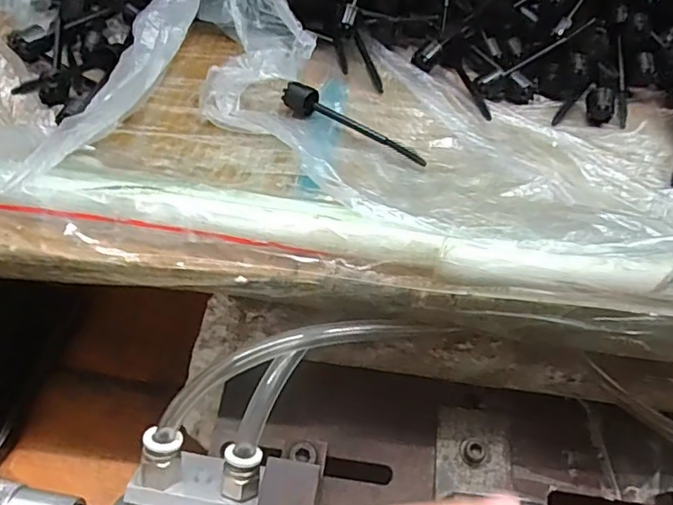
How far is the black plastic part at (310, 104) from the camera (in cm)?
30.2
